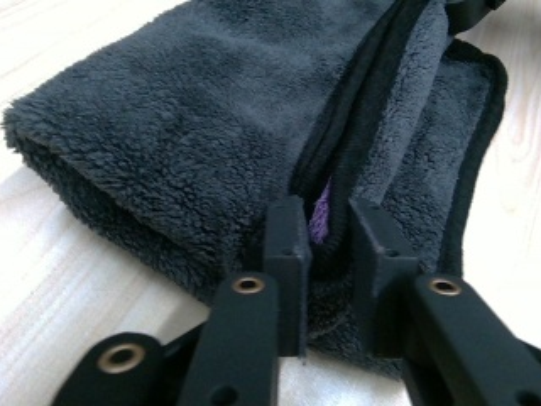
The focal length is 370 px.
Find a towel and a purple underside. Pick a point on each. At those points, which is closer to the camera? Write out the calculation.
Towel: pixel (264, 100), depth ≈ 13.6 cm
Purple underside: pixel (318, 219), depth ≈ 10.3 cm
Comparison: 10.3 < 13.6
Closer to the camera: purple underside
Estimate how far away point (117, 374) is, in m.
0.054
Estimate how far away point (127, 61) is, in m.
0.111
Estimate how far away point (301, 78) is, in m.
0.158
